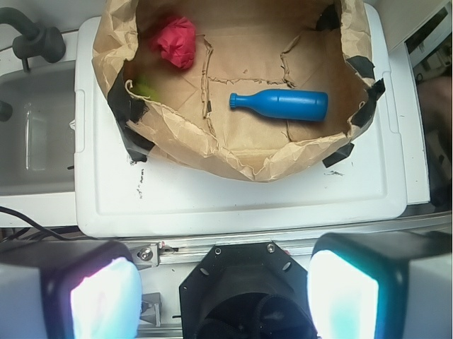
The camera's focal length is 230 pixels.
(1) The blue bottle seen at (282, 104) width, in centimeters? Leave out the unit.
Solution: 3.4
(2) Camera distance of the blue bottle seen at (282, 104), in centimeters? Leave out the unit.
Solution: 26.4
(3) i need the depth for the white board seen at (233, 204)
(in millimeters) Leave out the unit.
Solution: 281
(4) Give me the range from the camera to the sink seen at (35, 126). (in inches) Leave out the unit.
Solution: 13.8
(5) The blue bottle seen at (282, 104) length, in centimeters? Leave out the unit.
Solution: 11.1
